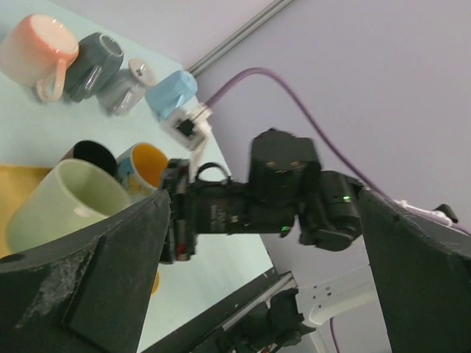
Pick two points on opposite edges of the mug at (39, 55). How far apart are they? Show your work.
Real size: about 11.5 cm
Endpoints: (21, 83), (61, 24)
Size in pixels = sqrt((61 - 21)^2 + (83 - 24)^2) = 71 px
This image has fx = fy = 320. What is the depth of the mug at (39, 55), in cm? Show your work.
Distance = focal length * real size / size in pixels = 320 * 11.5 / 71 = 51.8 cm
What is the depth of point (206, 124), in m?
0.33
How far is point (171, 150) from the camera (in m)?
0.77
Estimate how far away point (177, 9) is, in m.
0.85
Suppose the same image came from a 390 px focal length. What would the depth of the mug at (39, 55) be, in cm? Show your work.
Distance = focal length * real size / size in pixels = 390 * 11.5 / 71 = 63.2 cm
